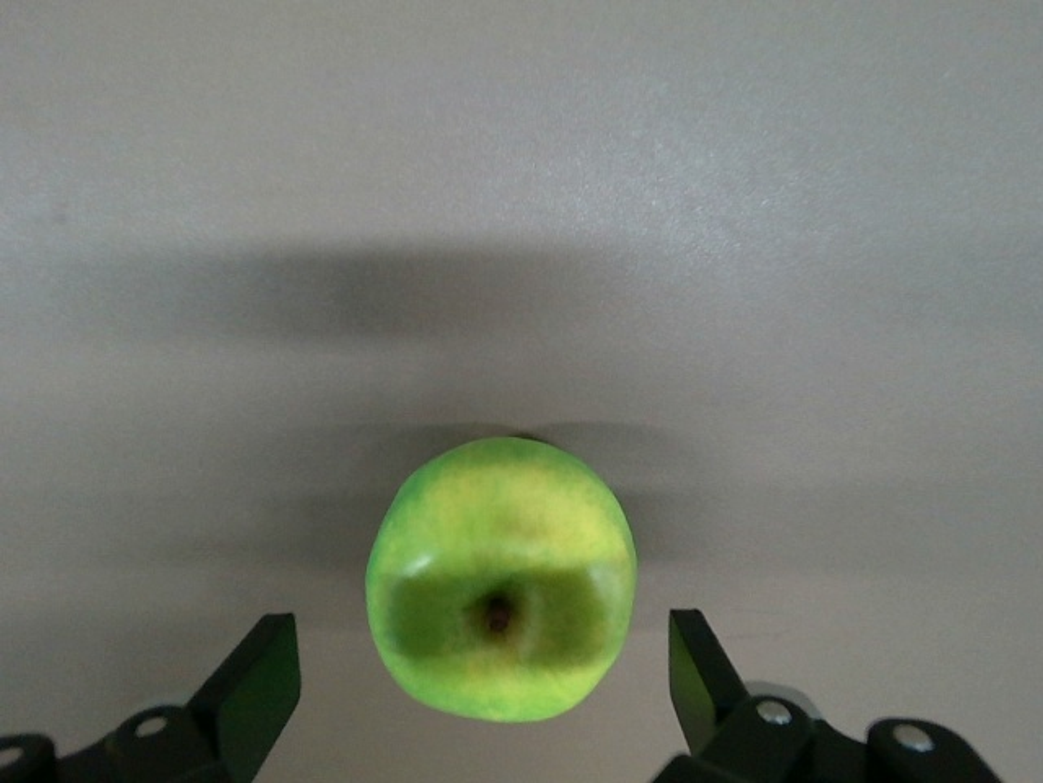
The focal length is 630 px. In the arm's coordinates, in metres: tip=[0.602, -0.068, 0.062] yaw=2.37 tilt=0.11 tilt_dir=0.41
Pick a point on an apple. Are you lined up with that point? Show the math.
Apple: at (502, 579)
Spot straight below the gripper: (483, 623)
Offset right in the image ≈ 0.005 m
Offset up in the image ≈ 0.013 m
Image right, in the arm's axes = (cos(yaw), sin(yaw)) = (cos(2.37), sin(2.37)) = (-0.717, 0.697)
Image up, in the arm's axes = (-sin(yaw), cos(yaw)) = (-0.697, -0.717)
Move = offset right × image right + offset up × image up = 0.005 × (-0.717, 0.697) + 0.013 × (-0.697, -0.717) = (-0.013, -0.006) m
Target = tip + move = (0.602, -0.068) + (-0.013, -0.006) = (0.589, -0.074) m
Distance to move = √((-0.013)² + (-0.006)²) = 0.014 m
Lined up (within 0.02 m)? 0.014 < 0.02, so yes
